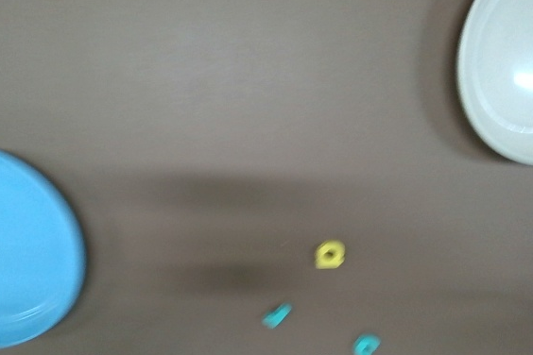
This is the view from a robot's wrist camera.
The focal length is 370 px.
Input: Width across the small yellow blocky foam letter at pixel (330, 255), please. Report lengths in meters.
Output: 0.031 m
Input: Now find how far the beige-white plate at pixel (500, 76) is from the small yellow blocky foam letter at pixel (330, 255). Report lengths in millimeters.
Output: It's about 222 mm.
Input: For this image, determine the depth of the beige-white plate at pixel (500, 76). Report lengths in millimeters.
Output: I'd estimate 326 mm.
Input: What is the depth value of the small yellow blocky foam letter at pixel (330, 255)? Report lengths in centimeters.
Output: The camera is 37.8 cm from the small yellow blocky foam letter at pixel (330, 255).
